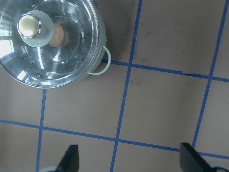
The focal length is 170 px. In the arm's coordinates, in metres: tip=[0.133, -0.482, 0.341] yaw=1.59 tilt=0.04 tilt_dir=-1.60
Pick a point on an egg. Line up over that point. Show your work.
Egg: at (57, 35)
Where the gripper would land: (124, 95)
Error right in the picture ≈ -0.159 m
Error up in the picture ≈ 0.159 m
Picture right, in the arm's axes = (cos(yaw), sin(yaw)) = (cos(1.59), sin(1.59)) = (-0.019, 1.000)
Picture up, in the arm's axes = (-sin(yaw), cos(yaw)) = (-1.000, -0.019)
Move = error right × picture right + error up × picture up = -0.159 × (-0.019, 1.000) + 0.159 × (-1.000, -0.019) = (-0.156, -0.162) m
Target = tip + move = (0.133, -0.482) + (-0.156, -0.162) = (-0.023, -0.644) m
Distance to move = √((-0.156)² + (-0.162)²) = 0.225 m
Lined up before the move (within 0.02 m)? 0.225 ≥ 0.02, so no
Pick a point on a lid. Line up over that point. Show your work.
Lid: at (71, 54)
Where the gripper would land: (124, 95)
Error right in the picture ≈ -0.134 m
Error up in the picture ≈ 0.117 m
Picture right, in the arm's axes = (cos(yaw), sin(yaw)) = (cos(1.59), sin(1.59)) = (-0.019, 1.000)
Picture up, in the arm's axes = (-sin(yaw), cos(yaw)) = (-1.000, -0.019)
Move = error right × picture right + error up × picture up = -0.134 × (-0.019, 1.000) + 0.117 × (-1.000, -0.019) = (-0.114, -0.136) m
Target = tip + move = (0.133, -0.482) + (-0.114, -0.136) = (0.019, -0.618) m
Distance to move = √((-0.114)² + (-0.136)²) = 0.177 m
Lined up before the move (within 0.02 m)? 0.177 ≥ 0.02, so no
